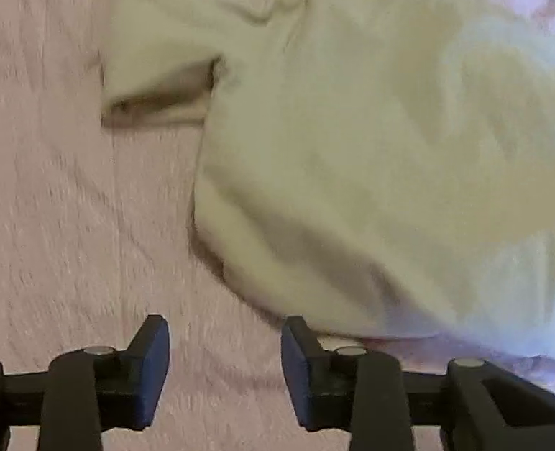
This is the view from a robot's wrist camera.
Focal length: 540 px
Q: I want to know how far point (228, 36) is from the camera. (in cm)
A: 40.3
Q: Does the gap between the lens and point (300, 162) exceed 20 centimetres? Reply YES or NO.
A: YES
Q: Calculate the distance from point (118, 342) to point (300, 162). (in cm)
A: 16.0
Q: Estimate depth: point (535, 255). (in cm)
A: 31.3
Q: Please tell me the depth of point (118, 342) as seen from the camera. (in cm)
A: 28.3
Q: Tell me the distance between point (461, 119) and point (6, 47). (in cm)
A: 36.2
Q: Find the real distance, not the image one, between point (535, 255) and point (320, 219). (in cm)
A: 14.1
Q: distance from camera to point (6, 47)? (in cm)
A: 36.6
